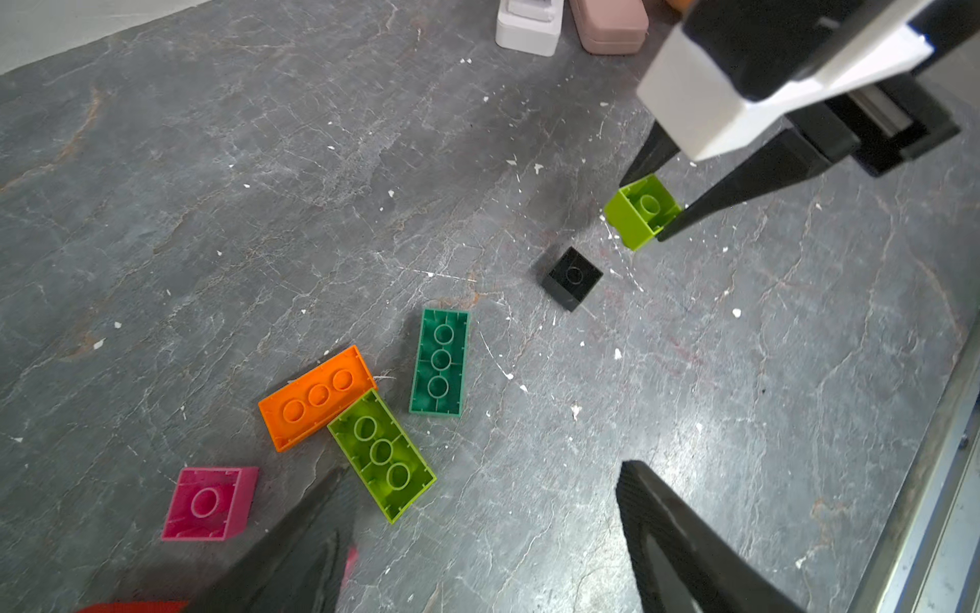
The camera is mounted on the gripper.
alignment offset from the tool axis to the pink brick at pixel (209, 503): Left: 15.4 cm; down: 9.3 cm
TCP lateral offset to the orange brick at pixel (317, 397): Left: 10.9 cm
fingertip-to-long lime brick at pixel (381, 454) lateral offset: Left: 6.4 cm
lateral correction for the dark green brick at pixel (439, 361): Left
fingertip plane to the long lime brick at pixel (381, 454): 8.0 cm
